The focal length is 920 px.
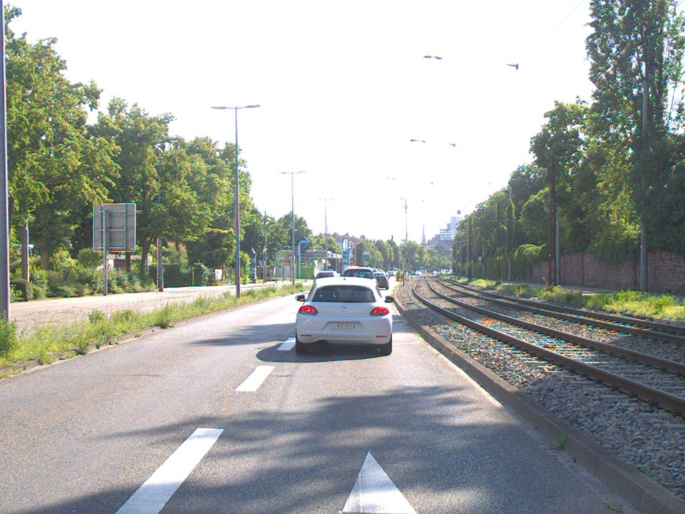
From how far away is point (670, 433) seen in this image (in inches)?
295

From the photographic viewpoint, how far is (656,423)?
7984 mm

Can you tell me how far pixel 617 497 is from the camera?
5.98 m

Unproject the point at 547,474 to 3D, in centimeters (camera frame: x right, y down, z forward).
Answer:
(150, 151, 665)

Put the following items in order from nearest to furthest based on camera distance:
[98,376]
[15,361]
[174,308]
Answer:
[98,376] → [15,361] → [174,308]

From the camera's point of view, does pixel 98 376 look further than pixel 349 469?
Yes

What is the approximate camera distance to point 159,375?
13.0m

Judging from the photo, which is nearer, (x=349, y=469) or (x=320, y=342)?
(x=349, y=469)

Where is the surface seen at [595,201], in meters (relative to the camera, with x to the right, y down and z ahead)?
(16.19, -3.39, 58.56)

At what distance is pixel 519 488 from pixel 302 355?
376 inches

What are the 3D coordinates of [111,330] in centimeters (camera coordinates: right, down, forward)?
(-488, 147, 1962)

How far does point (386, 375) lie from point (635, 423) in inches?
205

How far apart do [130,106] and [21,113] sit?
38.6 meters

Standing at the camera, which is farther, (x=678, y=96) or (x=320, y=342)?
(x=678, y=96)

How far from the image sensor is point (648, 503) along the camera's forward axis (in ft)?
19.1

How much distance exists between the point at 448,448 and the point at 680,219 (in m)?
37.6

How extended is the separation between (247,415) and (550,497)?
3923mm

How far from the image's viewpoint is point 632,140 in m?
46.6

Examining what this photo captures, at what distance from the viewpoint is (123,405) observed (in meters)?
10.2

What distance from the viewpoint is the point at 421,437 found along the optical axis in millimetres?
8275

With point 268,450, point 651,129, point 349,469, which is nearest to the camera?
point 349,469

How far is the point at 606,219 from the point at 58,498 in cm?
5736

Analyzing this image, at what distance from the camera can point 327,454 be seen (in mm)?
7350
